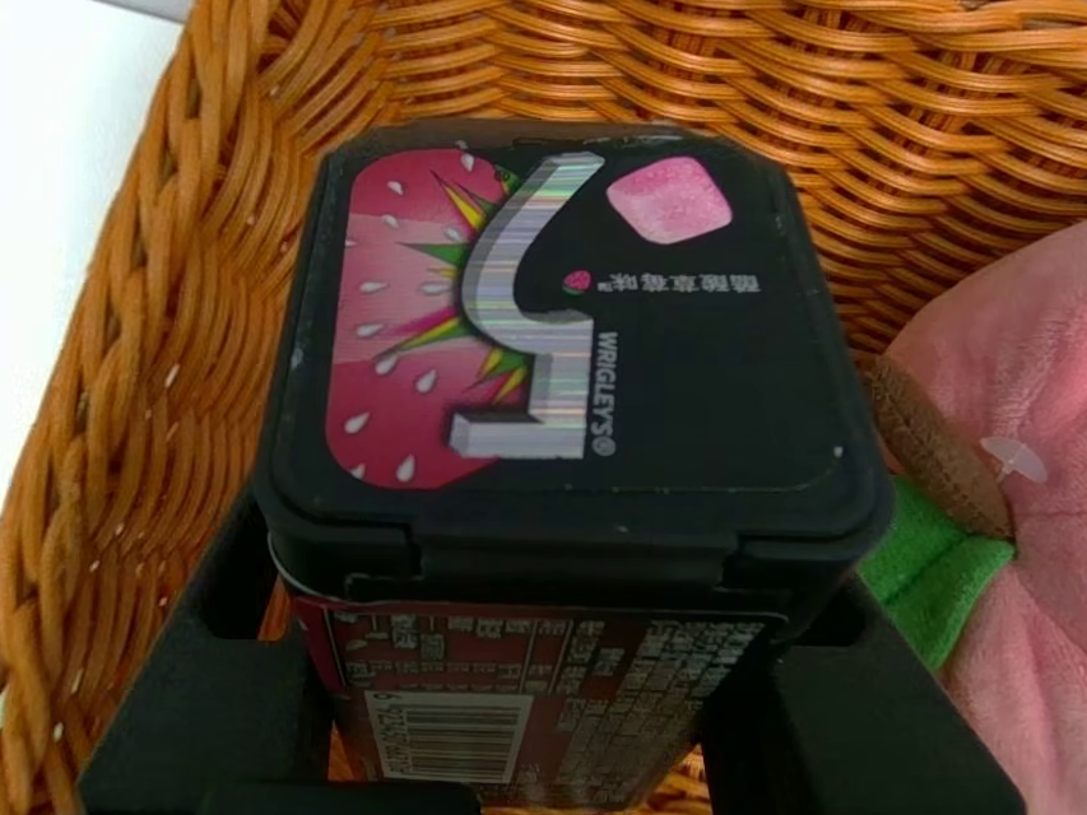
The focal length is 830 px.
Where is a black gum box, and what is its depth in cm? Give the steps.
Pixel: (575, 483)
Opposite edges: (259, 458), (885, 473)
Span in pixels = sqrt((885 - 259)**2 + (473 - 458)**2) = 626 px
Real span ~ 5.3 cm
Distance = focal length * real span / span in pixels = 830 * 5.3 / 626 = 7.0 cm
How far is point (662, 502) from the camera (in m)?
0.067
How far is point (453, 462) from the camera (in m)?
0.069
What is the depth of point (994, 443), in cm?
13.5
